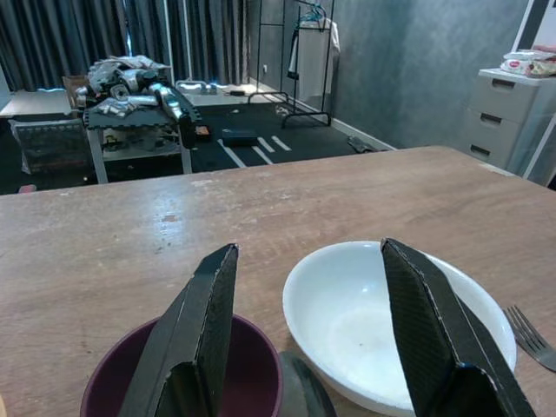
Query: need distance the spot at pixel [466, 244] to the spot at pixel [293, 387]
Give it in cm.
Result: ~28.9 cm
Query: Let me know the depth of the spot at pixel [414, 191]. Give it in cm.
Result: Close to 53.5 cm.
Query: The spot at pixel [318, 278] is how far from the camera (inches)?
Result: The spot at pixel [318, 278] sits about 11.2 in away.
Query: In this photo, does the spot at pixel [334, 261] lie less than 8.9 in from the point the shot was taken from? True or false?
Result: false
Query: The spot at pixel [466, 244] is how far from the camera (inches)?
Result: Roughly 16.1 in from the viewpoint.
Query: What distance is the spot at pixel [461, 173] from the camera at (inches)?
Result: 24.2 in from the camera.
